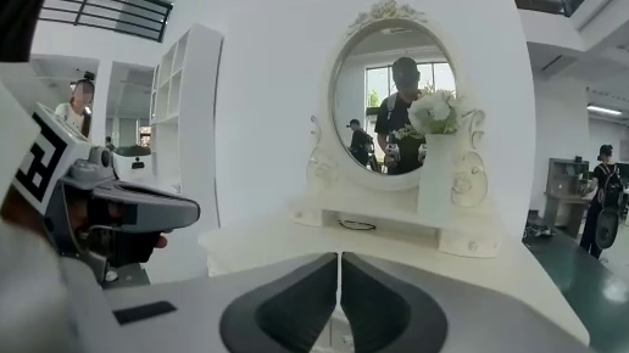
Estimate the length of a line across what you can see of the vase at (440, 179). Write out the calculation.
Physical span: about 8.4 cm
Edge pixels: (421, 178), (452, 180)
Span in pixels = sqrt((452 - 421)^2 + (180 - 178)^2) = 31 px
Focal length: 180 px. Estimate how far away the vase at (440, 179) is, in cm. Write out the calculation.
Depth = focal length * physical span / span in pixels = 180 * 8.4 / 31 = 48.8 cm
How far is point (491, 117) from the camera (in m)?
0.452
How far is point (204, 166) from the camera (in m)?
1.053
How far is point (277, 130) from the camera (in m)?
0.819
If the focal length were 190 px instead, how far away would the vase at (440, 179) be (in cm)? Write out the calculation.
Depth = focal length * physical span / span in pixels = 190 * 8.4 / 31 = 51.5 cm
